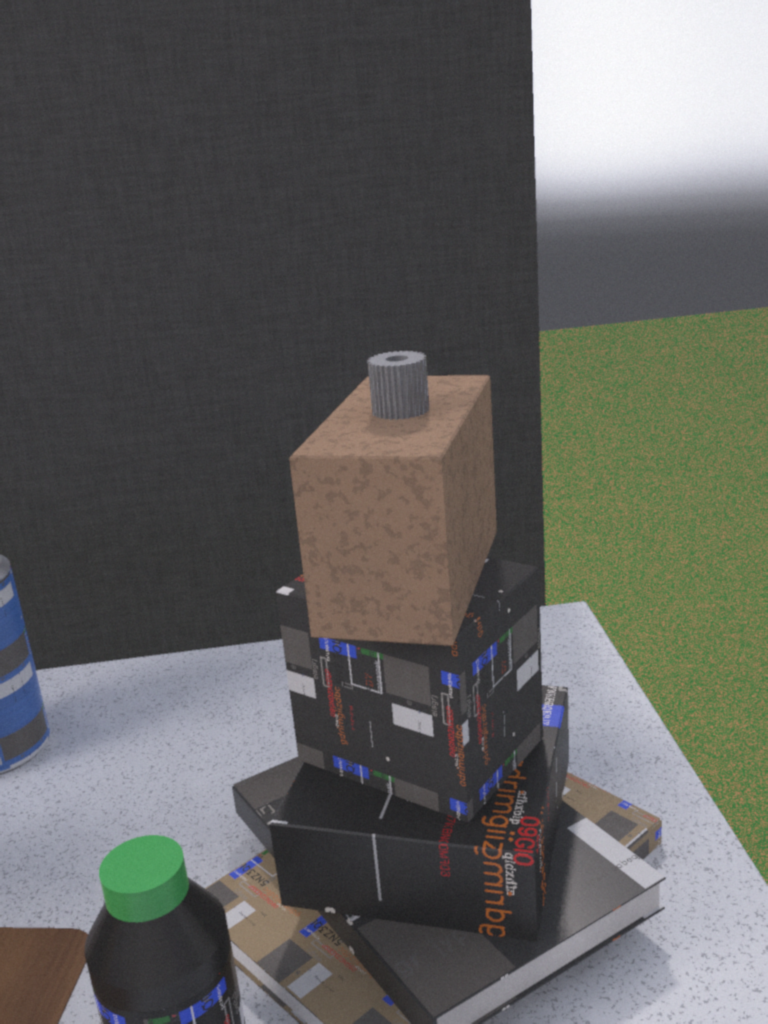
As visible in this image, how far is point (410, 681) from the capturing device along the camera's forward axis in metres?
0.413

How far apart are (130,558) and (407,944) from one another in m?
0.517

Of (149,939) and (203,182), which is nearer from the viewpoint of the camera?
(149,939)

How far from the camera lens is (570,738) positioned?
60.2 cm

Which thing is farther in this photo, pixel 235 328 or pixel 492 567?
pixel 235 328

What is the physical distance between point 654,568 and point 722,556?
18.2cm

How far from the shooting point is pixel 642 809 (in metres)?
0.517

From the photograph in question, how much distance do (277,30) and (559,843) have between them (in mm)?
577

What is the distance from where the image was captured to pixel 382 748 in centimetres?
43.7

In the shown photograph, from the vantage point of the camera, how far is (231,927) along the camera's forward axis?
46.7 cm

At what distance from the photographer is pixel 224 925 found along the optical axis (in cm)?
38.7

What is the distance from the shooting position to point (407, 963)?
1.369 feet

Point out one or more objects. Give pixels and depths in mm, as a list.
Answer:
- box [423,697]: 412 mm

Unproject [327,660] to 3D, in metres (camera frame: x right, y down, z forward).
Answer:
(-0.024, 0.062, 0.437)

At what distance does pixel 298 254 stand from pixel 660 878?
0.529m

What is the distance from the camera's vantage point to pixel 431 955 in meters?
0.420

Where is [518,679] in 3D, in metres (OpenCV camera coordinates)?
(0.057, 0.071, 0.441)

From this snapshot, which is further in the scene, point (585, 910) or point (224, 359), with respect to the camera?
point (224, 359)
